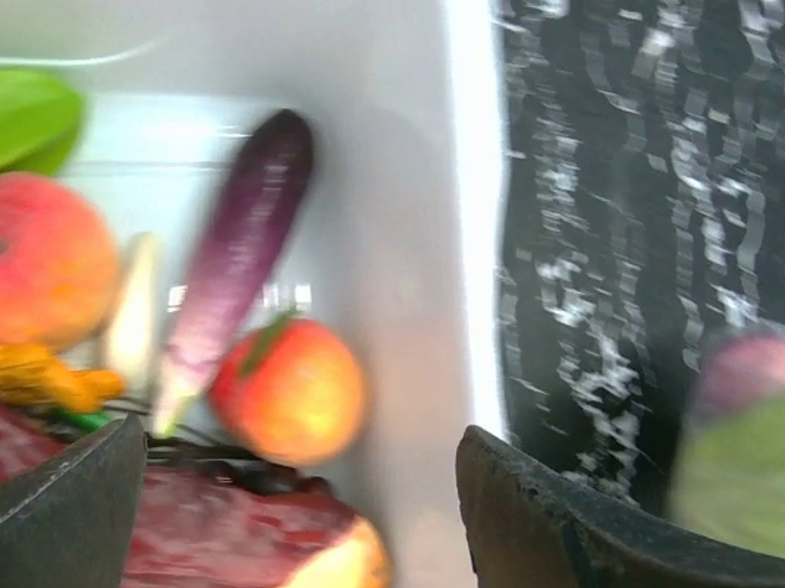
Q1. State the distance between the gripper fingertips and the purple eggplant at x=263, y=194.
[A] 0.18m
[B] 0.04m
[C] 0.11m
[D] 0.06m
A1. A

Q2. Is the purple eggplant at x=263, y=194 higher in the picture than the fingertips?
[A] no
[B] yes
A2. B

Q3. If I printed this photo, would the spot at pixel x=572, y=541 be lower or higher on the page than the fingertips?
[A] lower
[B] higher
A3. A

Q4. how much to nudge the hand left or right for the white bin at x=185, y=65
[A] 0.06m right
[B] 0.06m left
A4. B

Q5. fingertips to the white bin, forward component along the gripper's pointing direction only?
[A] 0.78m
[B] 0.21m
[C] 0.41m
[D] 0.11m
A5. B

